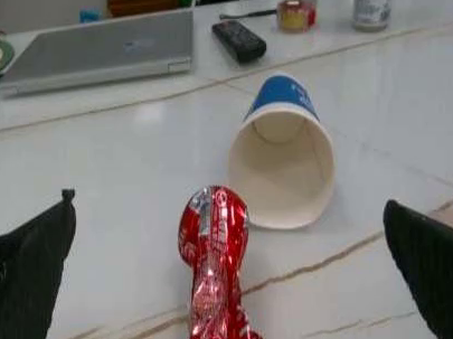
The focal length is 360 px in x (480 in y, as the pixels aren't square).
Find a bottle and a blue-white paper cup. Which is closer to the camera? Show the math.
Bottle: at (371, 15), depth ≈ 53.7 cm
Blue-white paper cup: at (280, 152), depth ≈ 37.3 cm
Depths: 37.3 < 53.7
Answer: blue-white paper cup
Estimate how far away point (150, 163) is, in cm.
40.1
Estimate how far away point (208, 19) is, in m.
0.670
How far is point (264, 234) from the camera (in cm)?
31.6
